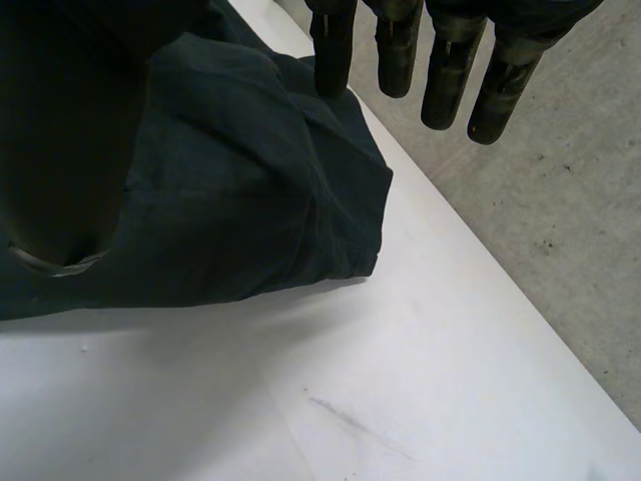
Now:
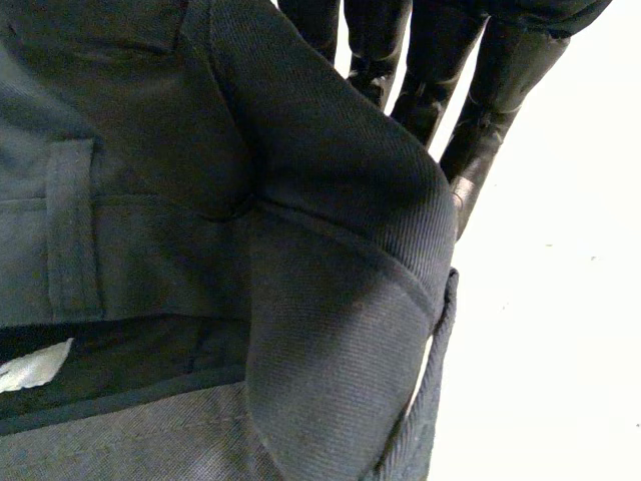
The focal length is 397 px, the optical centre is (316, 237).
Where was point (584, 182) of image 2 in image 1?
out of view
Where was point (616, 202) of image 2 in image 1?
out of view
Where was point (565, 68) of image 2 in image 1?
out of view
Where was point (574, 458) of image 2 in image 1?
out of view
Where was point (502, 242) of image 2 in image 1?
out of view
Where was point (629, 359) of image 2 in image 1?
out of view
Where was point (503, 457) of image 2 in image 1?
out of view
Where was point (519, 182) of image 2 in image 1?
out of view
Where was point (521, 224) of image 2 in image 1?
out of view
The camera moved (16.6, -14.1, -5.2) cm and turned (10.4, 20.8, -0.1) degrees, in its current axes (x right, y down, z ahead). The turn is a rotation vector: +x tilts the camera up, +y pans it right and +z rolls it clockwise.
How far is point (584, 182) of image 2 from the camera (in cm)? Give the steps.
Match in image 1: out of view, so can't triangulate
Depth ≈ 61.3 cm
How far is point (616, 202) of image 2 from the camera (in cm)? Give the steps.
Match in image 1: out of view, so can't triangulate
Depth ≈ 59.7 cm
